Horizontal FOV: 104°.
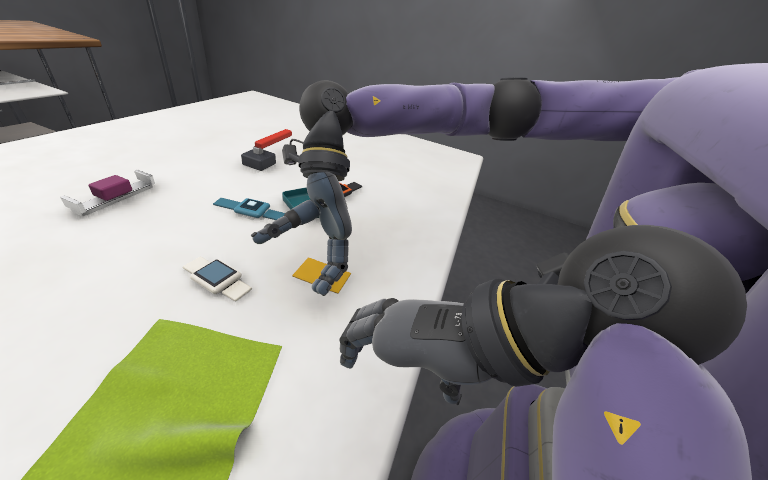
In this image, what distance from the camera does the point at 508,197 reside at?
8.162 ft

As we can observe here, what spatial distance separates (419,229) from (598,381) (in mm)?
533

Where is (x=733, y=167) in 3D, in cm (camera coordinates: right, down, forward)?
(24.9, -5.2, 21.6)

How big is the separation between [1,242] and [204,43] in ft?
10.010

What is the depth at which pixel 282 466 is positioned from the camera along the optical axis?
0.968 ft

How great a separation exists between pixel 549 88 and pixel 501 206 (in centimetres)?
213.0

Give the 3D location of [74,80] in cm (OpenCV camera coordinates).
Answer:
(-203.2, -104.7, 198.9)

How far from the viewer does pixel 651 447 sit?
115mm

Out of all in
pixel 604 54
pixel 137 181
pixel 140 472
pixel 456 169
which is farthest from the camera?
pixel 604 54

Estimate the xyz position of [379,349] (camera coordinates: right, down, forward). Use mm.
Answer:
(-3, 80, 221)

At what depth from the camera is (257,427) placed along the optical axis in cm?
31.8

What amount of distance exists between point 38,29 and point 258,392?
2115mm

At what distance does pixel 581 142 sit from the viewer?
210.6 centimetres

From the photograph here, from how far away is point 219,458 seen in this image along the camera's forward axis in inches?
11.27

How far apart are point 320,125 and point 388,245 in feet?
0.946

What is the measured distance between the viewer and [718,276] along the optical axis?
12.2cm

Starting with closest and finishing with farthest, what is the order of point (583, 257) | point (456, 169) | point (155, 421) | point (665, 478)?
point (665, 478) → point (583, 257) → point (155, 421) → point (456, 169)

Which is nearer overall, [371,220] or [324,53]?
[371,220]

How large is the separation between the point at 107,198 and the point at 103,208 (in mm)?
21

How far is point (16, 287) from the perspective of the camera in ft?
1.308

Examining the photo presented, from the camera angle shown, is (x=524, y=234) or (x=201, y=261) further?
(x=524, y=234)

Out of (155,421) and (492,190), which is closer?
(155,421)

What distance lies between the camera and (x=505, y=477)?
57.3 centimetres
